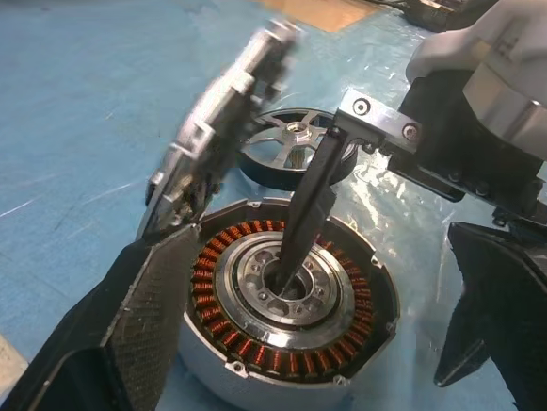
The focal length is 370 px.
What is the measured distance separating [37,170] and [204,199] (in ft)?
0.38

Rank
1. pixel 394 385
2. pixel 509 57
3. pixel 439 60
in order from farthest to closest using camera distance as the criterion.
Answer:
pixel 394 385
pixel 439 60
pixel 509 57

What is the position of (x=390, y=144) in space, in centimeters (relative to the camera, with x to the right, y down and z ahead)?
(4.1, -2.1, 12.7)

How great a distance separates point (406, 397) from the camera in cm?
15.9

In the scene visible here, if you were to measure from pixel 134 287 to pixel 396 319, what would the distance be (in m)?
0.12

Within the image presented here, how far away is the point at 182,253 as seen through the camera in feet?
0.30

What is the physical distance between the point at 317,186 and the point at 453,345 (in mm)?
83

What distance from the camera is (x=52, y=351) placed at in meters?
0.06

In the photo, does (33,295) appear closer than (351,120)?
No

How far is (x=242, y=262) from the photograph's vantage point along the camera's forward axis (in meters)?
0.16

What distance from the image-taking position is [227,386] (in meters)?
0.13

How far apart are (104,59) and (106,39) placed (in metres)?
0.05

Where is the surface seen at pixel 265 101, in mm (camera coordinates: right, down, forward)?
(-3, -39, 139)

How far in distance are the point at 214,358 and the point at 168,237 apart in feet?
0.19

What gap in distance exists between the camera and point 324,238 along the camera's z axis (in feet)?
0.60

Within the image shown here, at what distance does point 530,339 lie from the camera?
0.07 meters

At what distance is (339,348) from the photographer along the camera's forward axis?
5.50 inches

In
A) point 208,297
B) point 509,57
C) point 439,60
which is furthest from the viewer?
point 208,297

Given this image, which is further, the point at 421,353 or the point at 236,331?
the point at 421,353

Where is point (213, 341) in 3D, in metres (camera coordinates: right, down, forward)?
(-0.021, 0.047, 0.129)

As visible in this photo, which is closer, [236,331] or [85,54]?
[236,331]

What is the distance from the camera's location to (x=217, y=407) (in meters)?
0.14

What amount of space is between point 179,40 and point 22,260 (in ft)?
0.98
